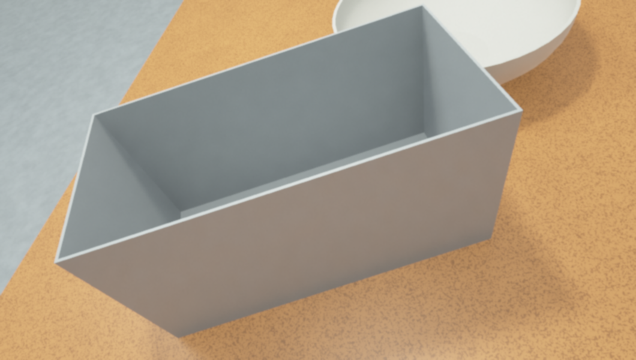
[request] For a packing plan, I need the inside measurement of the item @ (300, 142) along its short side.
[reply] 109 mm.
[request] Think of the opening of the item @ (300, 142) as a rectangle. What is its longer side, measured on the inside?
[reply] 223 mm.
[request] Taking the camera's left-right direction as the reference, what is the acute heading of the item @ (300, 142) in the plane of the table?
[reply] 13°.
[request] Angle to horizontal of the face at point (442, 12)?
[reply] 25°.
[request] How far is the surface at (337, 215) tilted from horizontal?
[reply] 90°.
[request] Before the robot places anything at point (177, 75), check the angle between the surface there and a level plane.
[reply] 0°.
